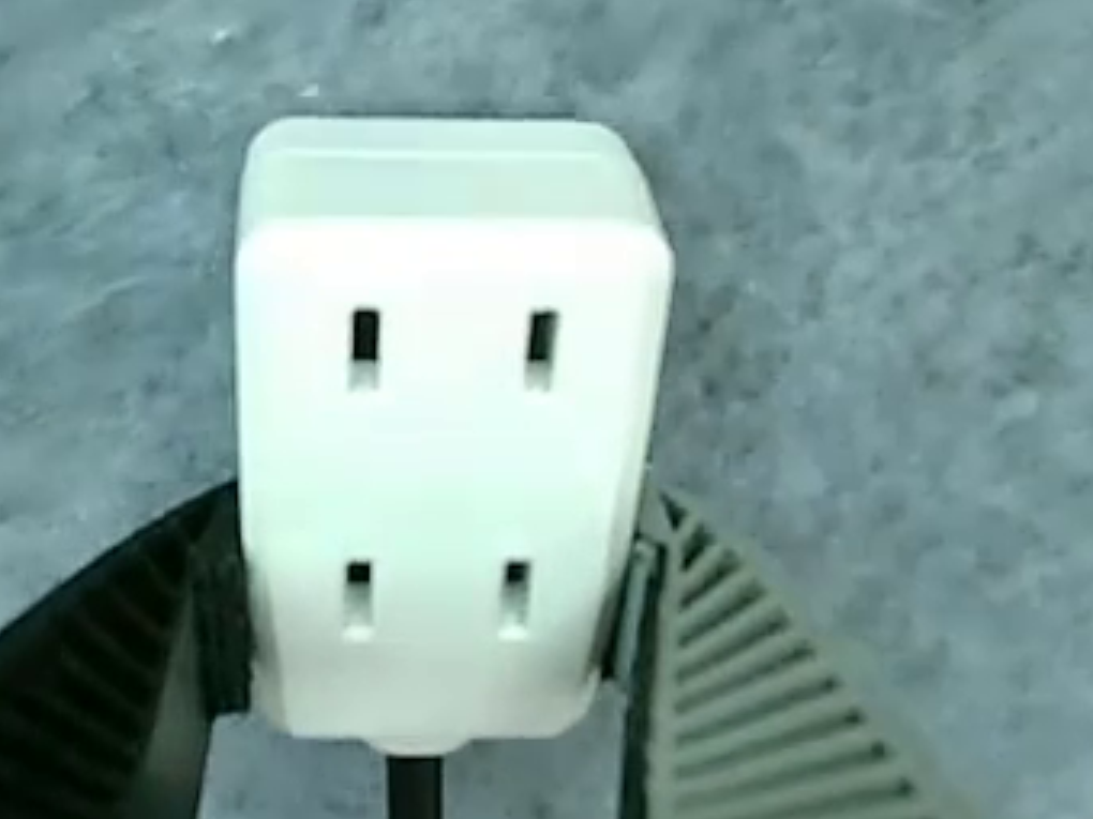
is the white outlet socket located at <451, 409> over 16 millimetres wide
Yes.
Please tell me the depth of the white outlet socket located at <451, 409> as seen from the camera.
0.108 metres.
